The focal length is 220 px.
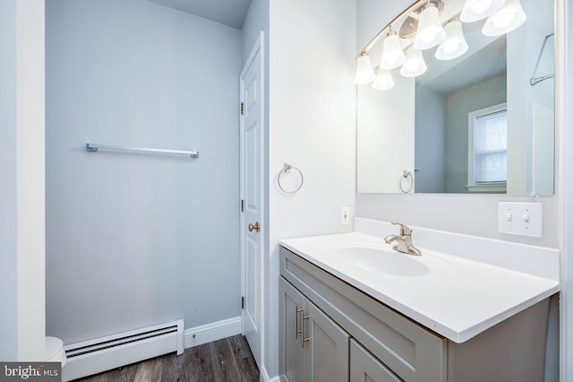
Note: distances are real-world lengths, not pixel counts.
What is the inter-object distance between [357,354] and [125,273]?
1519 millimetres

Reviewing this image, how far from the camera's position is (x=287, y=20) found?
4.01ft

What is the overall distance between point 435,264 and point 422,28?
102 cm

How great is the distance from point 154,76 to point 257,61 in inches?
30.0

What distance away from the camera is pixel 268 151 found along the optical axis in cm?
122

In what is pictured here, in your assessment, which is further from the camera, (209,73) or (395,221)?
(209,73)

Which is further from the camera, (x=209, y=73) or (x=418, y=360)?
(x=209, y=73)

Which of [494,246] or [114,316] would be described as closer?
[494,246]

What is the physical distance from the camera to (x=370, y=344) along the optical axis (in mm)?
635

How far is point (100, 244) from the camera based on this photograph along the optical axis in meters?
1.42

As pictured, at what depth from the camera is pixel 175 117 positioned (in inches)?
62.9

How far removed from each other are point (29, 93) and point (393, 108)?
170 cm

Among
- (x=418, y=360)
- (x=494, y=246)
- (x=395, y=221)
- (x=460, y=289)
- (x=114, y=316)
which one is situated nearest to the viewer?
(x=418, y=360)

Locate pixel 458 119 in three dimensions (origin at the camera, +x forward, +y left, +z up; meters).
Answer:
(0.97, -0.75, 0.31)

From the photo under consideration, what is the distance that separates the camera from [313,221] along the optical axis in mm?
1319

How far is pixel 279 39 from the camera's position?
1.20 metres

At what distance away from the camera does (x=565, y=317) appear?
0.64 metres

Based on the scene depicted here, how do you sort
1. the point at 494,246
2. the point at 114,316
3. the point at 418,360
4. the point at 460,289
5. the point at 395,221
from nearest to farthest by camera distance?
the point at 418,360
the point at 460,289
the point at 494,246
the point at 395,221
the point at 114,316

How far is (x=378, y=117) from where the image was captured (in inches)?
53.3

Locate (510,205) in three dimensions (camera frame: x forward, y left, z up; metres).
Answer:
(0.78, -0.79, -0.05)

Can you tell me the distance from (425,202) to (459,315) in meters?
0.70

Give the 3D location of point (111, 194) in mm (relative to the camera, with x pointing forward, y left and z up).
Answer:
(1445, 1139, -20)

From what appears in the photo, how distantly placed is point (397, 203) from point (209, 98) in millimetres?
1500
